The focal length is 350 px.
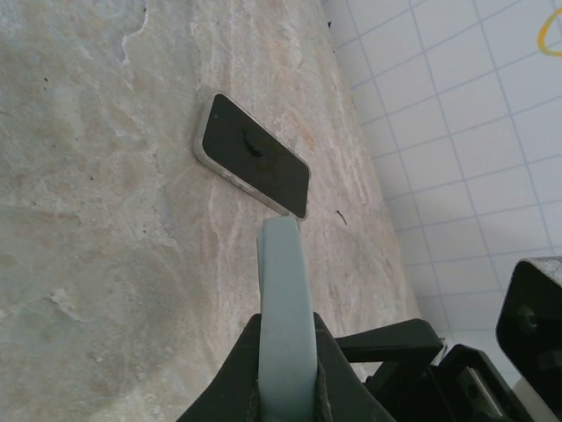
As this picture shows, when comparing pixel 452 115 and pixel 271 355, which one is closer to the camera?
pixel 271 355

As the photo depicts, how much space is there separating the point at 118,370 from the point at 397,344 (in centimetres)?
16.5

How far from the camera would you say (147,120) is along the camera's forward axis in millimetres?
262

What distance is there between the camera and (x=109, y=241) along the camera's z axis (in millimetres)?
221

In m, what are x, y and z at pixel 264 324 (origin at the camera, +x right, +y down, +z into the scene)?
(-0.003, 0.024, 0.075)

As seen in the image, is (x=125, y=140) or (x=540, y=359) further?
(x=125, y=140)

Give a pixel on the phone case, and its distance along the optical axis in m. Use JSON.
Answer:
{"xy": [285, 308], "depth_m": 0.078}

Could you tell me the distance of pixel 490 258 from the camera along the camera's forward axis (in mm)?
574

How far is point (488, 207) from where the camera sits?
0.557m

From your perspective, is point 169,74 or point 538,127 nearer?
point 169,74

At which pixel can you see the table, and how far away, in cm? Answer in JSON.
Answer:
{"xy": [97, 229], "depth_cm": 21.7}

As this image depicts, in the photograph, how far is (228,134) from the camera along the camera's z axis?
0.308 meters

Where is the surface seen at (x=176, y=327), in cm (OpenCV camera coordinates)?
(-7.4, 8.1, 24.3)

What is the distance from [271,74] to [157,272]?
0.892 feet

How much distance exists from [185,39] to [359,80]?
0.397 m

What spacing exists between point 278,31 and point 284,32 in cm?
1.2

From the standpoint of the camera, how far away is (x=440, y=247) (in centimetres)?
61.7

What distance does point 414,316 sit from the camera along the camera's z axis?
1.870ft

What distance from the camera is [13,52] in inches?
7.96
